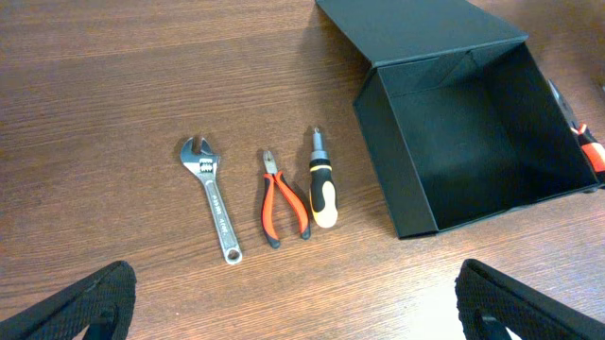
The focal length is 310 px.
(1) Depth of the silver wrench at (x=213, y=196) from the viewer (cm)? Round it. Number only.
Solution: 34
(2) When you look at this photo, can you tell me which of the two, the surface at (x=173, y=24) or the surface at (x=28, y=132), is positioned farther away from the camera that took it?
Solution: surface at (x=173, y=24)
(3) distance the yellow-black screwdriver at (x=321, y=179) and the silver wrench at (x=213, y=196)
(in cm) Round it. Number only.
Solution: 12
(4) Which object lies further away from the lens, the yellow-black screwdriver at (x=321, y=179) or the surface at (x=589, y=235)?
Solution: surface at (x=589, y=235)
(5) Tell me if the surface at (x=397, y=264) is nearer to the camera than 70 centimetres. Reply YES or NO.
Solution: YES
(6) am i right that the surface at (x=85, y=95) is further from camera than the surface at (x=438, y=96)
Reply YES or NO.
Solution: NO
